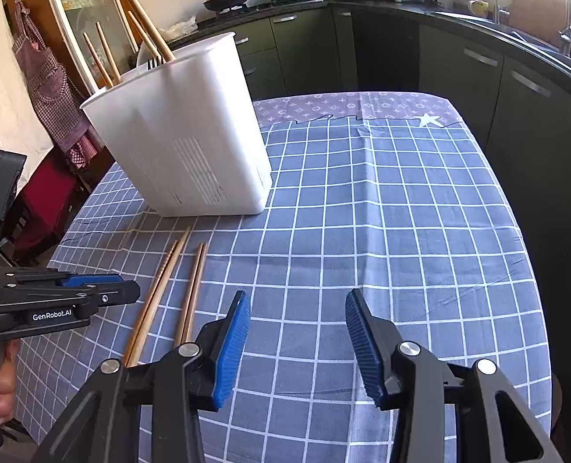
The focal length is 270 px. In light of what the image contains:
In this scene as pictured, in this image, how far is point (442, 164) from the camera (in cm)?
24.9

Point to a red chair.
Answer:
(50, 198)

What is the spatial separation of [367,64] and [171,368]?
1.56 meters

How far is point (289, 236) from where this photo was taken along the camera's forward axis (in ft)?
0.76

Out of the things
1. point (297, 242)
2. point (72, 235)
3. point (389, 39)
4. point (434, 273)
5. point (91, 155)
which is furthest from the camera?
point (91, 155)

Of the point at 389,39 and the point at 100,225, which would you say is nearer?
the point at 100,225

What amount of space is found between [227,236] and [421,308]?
177 millimetres

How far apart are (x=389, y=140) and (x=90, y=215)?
0.44 m

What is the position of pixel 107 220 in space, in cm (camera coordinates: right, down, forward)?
(-25.1, -1.6, 32.0)

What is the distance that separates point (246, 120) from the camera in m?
0.20

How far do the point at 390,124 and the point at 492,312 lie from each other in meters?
0.26

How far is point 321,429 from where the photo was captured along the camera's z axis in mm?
133

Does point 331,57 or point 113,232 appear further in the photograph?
point 331,57

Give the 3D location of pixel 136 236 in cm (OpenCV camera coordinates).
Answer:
(-17.4, 0.5, 28.1)

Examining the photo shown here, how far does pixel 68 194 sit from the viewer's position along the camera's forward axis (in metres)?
1.12

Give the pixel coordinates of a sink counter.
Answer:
(546, 48)

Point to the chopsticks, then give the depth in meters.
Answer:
[190,290], 0.214 meters

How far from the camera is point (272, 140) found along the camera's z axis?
33.4 centimetres

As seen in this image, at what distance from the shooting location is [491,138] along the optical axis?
1.957 ft

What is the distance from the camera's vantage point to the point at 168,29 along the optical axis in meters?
1.32
